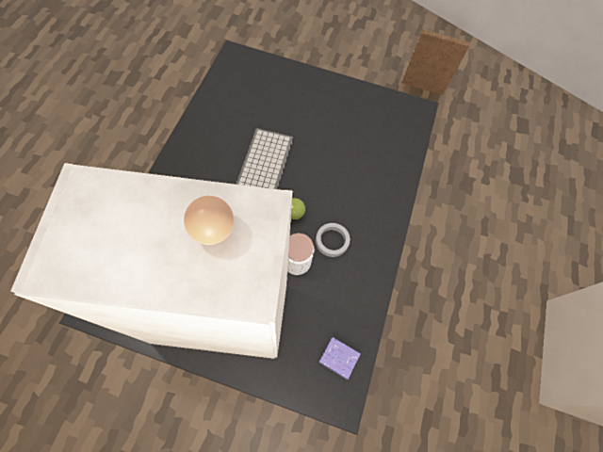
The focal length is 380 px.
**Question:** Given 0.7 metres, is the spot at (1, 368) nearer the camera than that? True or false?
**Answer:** false

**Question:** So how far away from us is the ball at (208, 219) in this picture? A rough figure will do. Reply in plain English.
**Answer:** Along the camera's viewing axis, the ball at (208, 219) is 0.5 metres out.

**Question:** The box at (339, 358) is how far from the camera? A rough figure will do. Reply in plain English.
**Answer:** The distance between the lens and the box at (339, 358) is 1.0 metres.

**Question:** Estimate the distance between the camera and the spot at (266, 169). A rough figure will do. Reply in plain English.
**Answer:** Relative to the camera, the spot at (266, 169) sits at a depth of 1.2 metres.

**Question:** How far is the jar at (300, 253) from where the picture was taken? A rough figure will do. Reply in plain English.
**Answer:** The jar at (300, 253) has a depth from the camera of 1.0 metres.

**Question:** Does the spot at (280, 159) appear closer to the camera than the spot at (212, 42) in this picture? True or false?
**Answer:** true

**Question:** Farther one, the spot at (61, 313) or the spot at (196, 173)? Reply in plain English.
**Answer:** Between the spot at (61, 313) and the spot at (196, 173), the one lying at greater depth is the spot at (61, 313).

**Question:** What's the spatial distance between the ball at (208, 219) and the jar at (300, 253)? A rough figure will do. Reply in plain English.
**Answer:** From the ball at (208, 219) to the jar at (300, 253) it is 0.5 metres.

